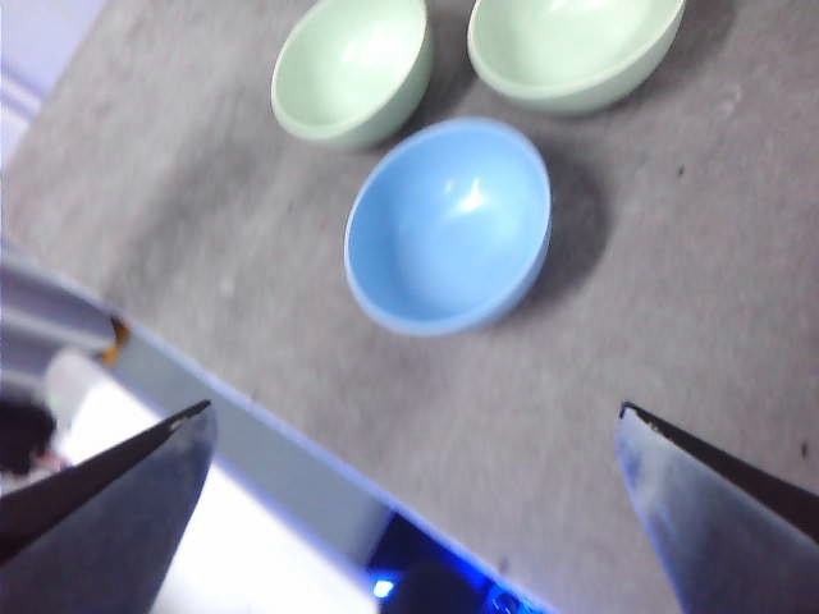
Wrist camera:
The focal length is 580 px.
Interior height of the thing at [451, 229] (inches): 2
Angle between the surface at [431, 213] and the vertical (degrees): 53
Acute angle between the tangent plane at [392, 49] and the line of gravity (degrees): 49
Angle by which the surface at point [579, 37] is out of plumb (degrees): 80
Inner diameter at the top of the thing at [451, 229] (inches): 5
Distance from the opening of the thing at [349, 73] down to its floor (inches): 2
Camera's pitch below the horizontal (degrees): 57
